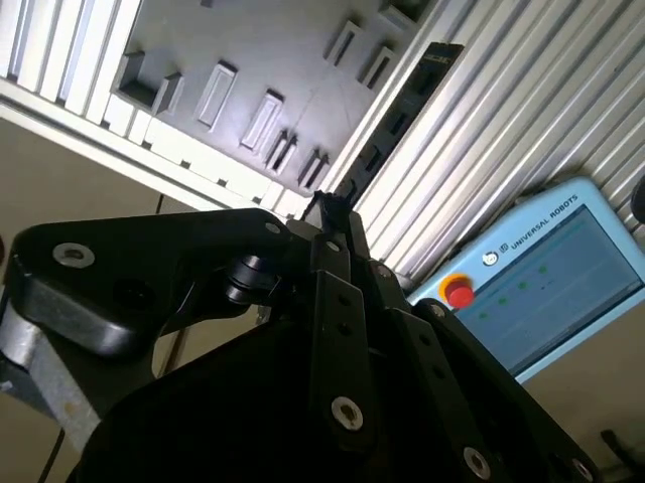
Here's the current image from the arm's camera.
1. Is the point at column 424, row 187 less than 20 cm out from the lens? True or false?
False.
2. How far is the point at column 165, row 21 from the point at column 424, row 187? Give it in cm. Reply in plain English.
Close to 28.5 cm.
3. So how much further back is the point at column 489, row 218 than the point at column 307, row 107, then? Give it in cm. Reply in plain English.
The point at column 489, row 218 is farther by 7.6 cm.
4. I'd like to know the distance between the point at column 106, row 84 and the point at column 307, row 107. Give it in cm. Reply in plain English.
I'd say 18.2 cm.
5. In the actual world, the point at column 229, row 168 is how far from the point at column 41, row 389? Give it in cm. Reply in plain English.
I get 34.6 cm.
6. What's the range from the camera to the point at column 229, row 168? Give it in cm. Reply in plain English.
The depth is 39.9 cm.
